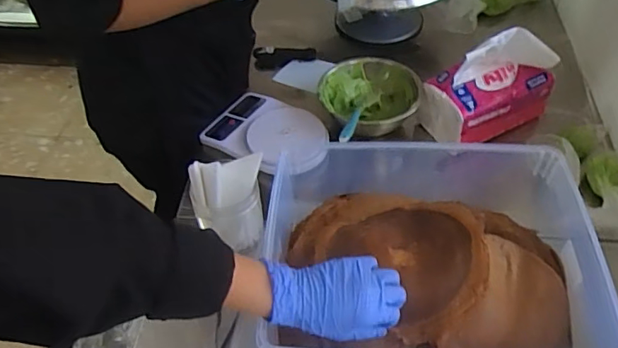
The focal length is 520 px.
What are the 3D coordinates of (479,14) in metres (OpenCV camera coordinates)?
(0.347, -0.325, 1.064)

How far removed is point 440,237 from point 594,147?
41.7 centimetres

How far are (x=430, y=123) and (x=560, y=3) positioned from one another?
466 millimetres

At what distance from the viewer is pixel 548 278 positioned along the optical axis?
0.606 m

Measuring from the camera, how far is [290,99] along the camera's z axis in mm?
942

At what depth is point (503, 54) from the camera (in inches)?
31.47

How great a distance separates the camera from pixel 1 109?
2.172 metres

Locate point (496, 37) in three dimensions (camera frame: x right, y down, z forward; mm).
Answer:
(266, -194, 741)

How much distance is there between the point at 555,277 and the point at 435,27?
0.612m

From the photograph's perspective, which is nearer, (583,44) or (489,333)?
(489,333)

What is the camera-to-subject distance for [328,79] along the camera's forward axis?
894mm

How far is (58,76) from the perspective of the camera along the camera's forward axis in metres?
2.128

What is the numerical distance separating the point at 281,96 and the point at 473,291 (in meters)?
0.536

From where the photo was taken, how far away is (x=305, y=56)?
1.001 m

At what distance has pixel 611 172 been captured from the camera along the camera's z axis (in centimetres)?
76.1

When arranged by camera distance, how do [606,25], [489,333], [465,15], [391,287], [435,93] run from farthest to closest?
[465,15] → [606,25] → [435,93] → [489,333] → [391,287]

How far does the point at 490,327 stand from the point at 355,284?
0.584ft

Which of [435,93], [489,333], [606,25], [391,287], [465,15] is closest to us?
[391,287]

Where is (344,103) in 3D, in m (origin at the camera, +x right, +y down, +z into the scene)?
(0.059, -0.118, 0.878)

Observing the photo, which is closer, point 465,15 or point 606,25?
point 606,25

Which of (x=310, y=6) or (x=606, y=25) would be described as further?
(x=310, y=6)

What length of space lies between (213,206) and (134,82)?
340 millimetres

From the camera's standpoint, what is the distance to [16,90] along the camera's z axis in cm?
216.5
